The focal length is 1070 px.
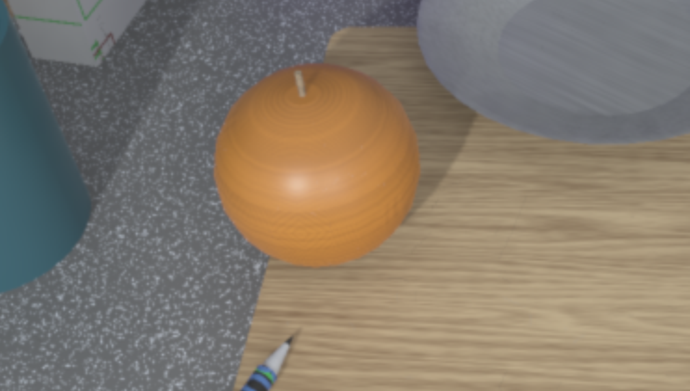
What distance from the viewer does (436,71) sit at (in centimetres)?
45.4

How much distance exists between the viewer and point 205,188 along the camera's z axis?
0.46 metres

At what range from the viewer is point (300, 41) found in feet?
1.70

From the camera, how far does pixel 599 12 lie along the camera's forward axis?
0.50 metres
